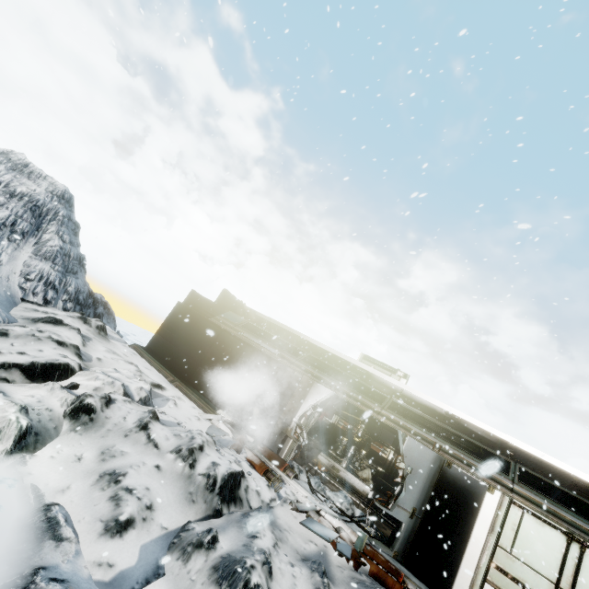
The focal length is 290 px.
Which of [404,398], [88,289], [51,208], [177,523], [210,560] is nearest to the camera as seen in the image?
[210,560]

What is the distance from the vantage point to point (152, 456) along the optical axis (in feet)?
20.4

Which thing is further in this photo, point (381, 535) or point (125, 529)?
point (381, 535)

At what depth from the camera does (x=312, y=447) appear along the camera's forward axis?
15.4 metres

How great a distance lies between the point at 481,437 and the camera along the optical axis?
9727 mm

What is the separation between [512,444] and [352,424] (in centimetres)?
855

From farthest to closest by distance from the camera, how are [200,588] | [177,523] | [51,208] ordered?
1. [51,208]
2. [177,523]
3. [200,588]

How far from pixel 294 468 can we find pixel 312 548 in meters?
2.51

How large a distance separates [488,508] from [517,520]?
0.58 meters

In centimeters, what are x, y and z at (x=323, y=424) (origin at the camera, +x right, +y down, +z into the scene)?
(184, 828, 1872)

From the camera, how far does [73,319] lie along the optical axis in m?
11.5

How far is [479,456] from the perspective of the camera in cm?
1202

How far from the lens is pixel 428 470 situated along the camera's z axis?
777 centimetres

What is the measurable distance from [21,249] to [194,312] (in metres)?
7.24

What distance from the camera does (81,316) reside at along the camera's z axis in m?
11.9

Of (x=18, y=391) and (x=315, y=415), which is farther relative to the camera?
(x=315, y=415)

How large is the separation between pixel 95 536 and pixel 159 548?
3.25ft

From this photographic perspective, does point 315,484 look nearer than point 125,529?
No

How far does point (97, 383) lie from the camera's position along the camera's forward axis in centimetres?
751

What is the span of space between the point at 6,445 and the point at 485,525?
10174 mm

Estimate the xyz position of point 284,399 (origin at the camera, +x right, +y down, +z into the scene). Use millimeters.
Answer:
(-347, 3785, 10578)

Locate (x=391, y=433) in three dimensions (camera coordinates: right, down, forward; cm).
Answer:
(526, 756, 1596)

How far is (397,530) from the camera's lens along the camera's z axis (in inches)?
298
